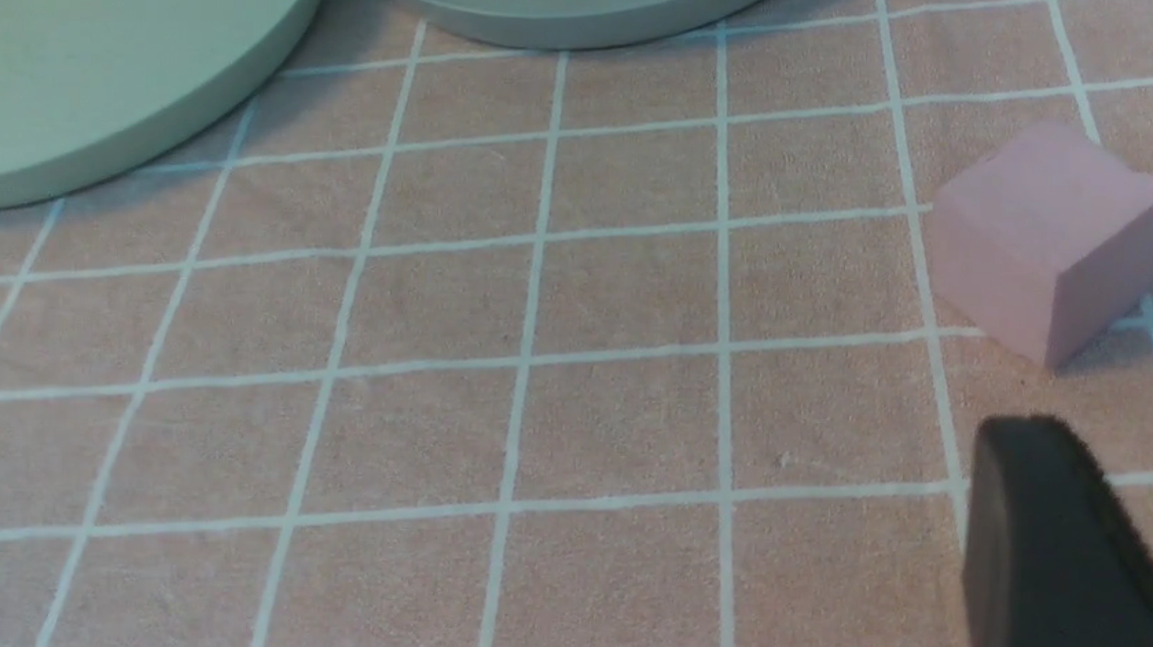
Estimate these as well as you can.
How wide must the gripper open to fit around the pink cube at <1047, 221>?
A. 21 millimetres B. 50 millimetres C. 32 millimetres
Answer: B
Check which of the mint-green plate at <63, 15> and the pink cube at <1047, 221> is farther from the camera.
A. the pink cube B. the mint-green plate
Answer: B
